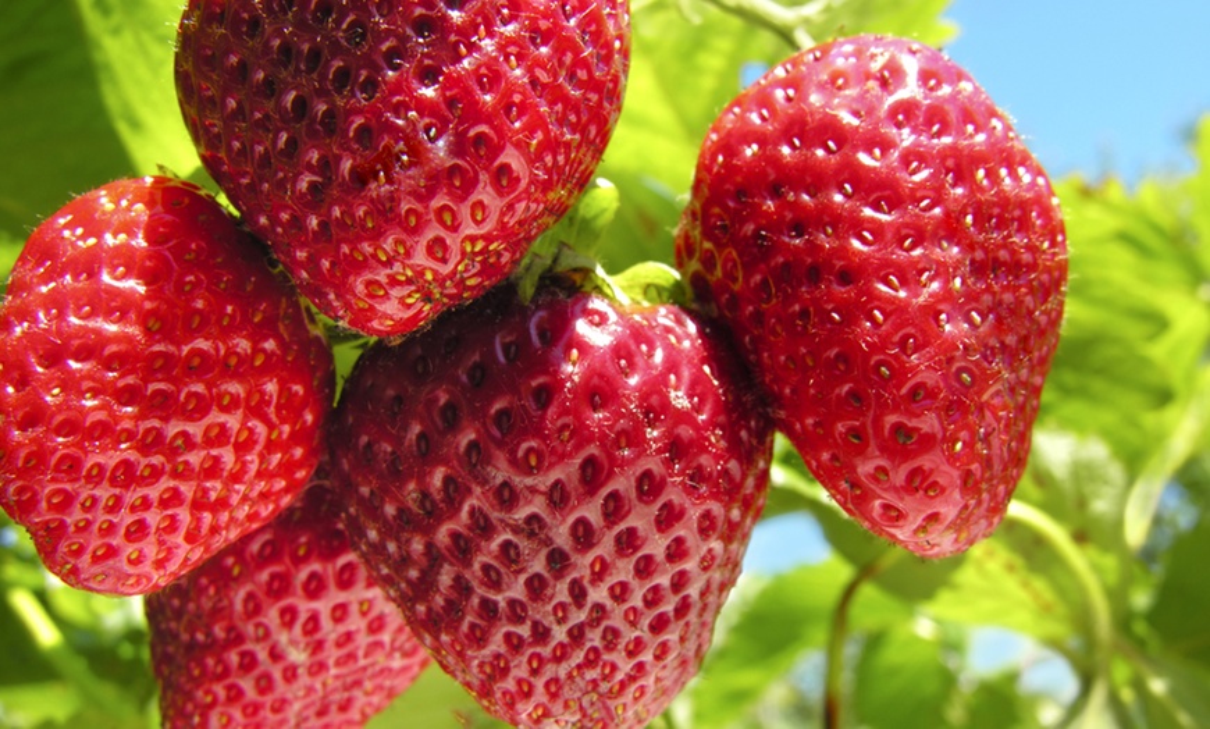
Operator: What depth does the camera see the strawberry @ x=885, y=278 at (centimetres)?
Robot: 13.0
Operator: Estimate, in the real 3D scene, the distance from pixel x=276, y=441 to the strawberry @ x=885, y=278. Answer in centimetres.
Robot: 4.8
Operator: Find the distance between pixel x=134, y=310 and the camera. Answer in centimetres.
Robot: 12.6
